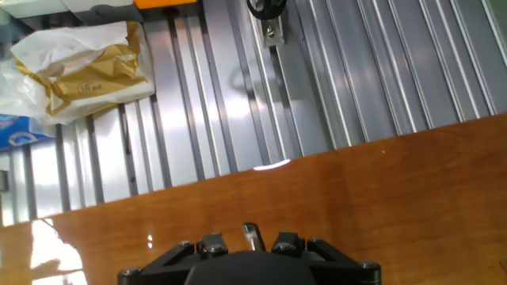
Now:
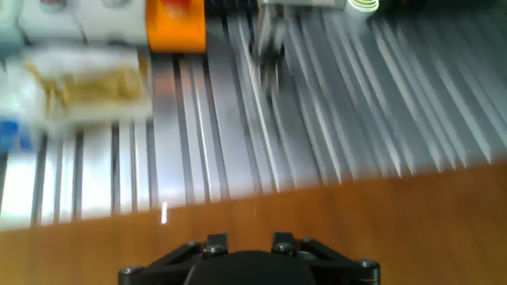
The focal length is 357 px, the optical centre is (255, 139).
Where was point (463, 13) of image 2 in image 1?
out of view
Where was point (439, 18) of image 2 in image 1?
out of view
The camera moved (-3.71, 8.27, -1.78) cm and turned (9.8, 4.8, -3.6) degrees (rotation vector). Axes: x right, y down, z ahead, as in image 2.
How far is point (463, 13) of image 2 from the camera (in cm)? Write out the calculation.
Match in image 1: out of view, so can't triangulate
Depth by eye ≈ 54.4 cm
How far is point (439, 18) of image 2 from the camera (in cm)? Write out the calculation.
Match in image 1: out of view, so can't triangulate
Depth by eye ≈ 53.6 cm
